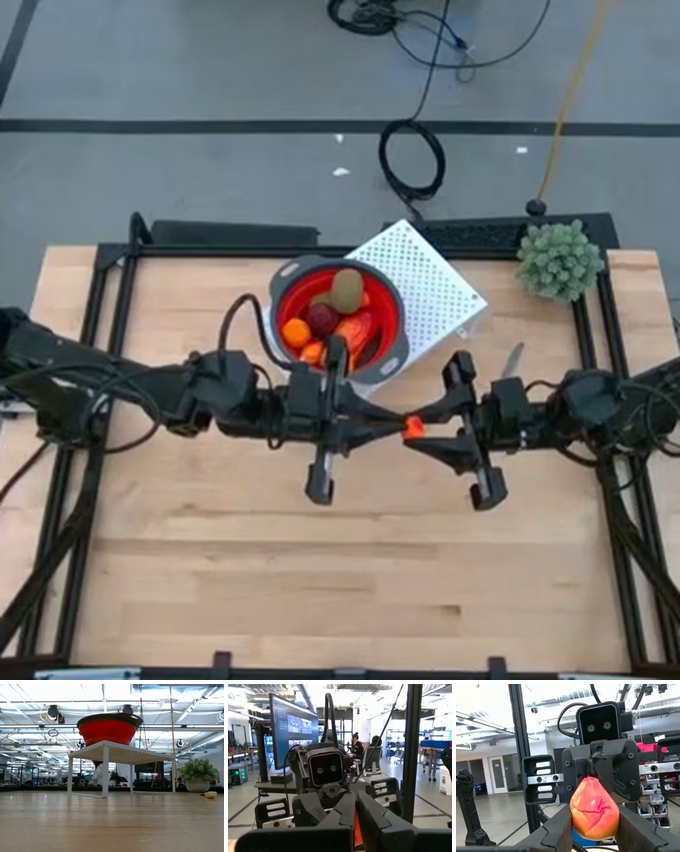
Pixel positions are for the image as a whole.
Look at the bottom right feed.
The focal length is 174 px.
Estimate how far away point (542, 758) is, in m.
0.205
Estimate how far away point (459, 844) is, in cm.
320.5
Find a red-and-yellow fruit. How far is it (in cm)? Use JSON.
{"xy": [594, 808], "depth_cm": 9.0}
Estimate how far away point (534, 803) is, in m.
0.208
